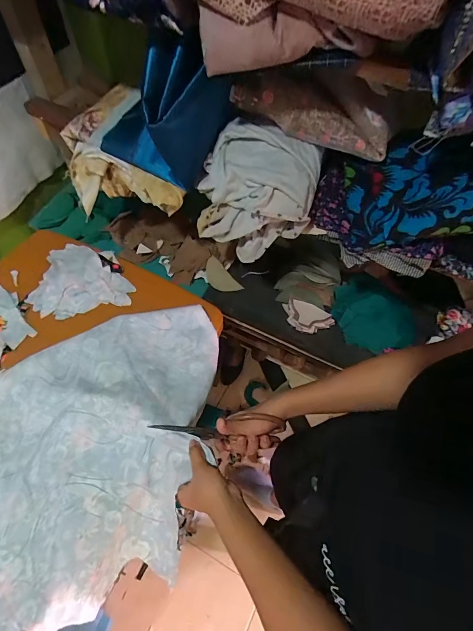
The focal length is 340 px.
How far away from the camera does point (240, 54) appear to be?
40.6cm

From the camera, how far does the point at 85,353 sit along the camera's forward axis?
1.859 ft

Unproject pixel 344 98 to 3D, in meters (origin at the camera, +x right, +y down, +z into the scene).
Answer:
(0.162, -0.327, 0.525)

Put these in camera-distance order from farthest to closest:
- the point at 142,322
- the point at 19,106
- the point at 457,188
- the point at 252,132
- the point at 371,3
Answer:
the point at 19,106 > the point at 142,322 > the point at 252,132 > the point at 457,188 > the point at 371,3

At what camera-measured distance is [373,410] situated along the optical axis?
43.7 centimetres

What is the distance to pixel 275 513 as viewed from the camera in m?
1.121

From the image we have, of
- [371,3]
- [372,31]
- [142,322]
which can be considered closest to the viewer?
[371,3]

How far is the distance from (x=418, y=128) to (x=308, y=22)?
0.295 m

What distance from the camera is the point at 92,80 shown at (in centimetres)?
80.8

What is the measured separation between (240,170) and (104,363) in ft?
1.247

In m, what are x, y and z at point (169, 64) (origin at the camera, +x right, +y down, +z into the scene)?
(-0.100, -0.370, 0.504)

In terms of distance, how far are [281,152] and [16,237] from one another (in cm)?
80.8

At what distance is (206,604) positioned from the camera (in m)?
0.998

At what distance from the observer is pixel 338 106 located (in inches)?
20.39

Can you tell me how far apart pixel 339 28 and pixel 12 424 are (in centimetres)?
68.8

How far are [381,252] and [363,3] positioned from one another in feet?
1.011

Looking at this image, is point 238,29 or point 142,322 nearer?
point 238,29

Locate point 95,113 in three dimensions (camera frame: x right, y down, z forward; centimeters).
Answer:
(-25.6, -36.3, 60.5)

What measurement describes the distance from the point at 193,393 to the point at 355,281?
18.77 inches

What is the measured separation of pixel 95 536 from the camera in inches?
17.64

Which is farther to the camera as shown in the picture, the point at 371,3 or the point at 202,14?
the point at 202,14

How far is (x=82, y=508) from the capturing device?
0.455m
